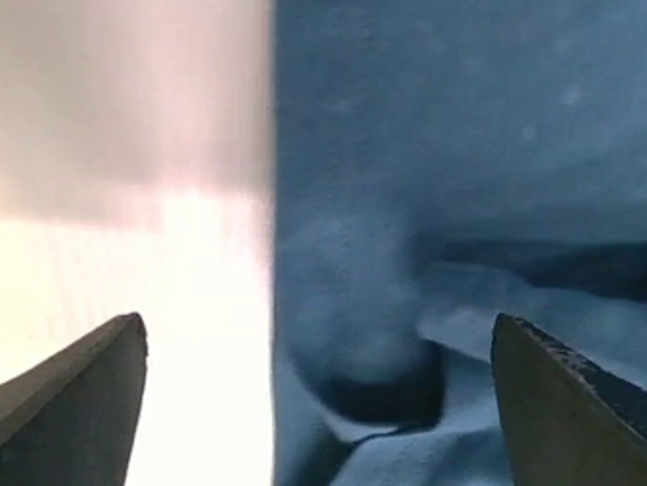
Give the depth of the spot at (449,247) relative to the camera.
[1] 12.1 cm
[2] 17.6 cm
[2] 17.6 cm
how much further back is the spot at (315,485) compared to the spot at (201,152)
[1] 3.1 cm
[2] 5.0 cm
[2] 5.0 cm
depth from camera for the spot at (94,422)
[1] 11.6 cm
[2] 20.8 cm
[1] 11.6 cm
